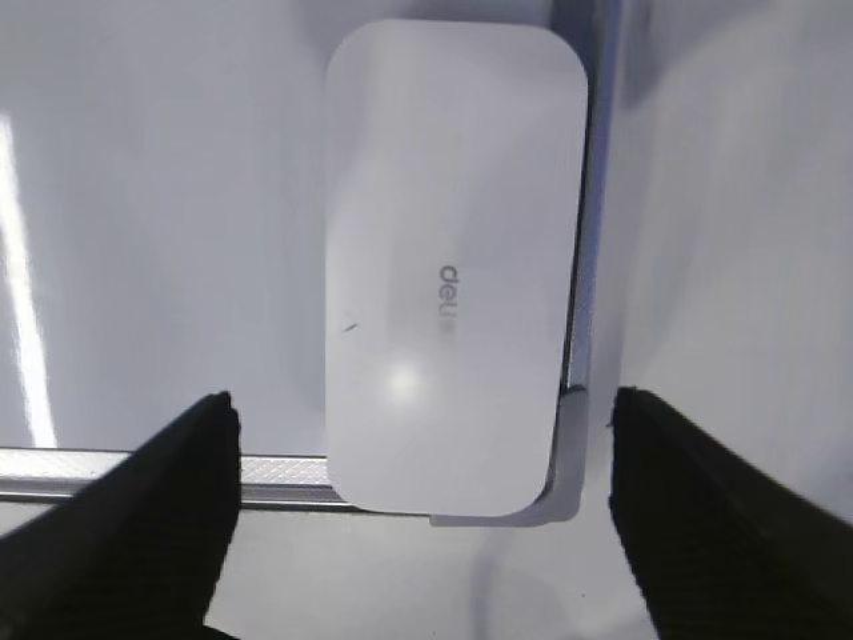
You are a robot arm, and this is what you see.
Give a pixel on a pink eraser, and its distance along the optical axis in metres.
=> not found
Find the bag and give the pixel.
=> can't see any bag
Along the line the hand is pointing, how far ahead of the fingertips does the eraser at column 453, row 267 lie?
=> about 0.047 metres
